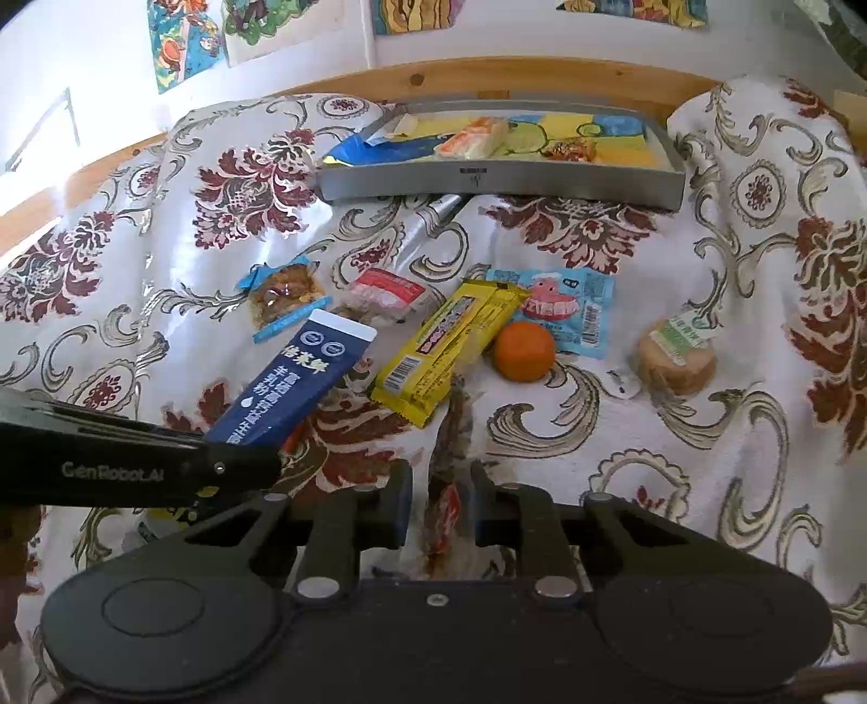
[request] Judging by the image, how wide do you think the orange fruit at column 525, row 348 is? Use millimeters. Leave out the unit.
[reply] 37
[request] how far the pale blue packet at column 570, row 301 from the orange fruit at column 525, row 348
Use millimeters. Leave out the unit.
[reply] 57
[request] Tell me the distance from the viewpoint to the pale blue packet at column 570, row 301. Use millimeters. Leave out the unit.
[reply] 257
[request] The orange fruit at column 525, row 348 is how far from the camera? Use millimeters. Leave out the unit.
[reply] 230
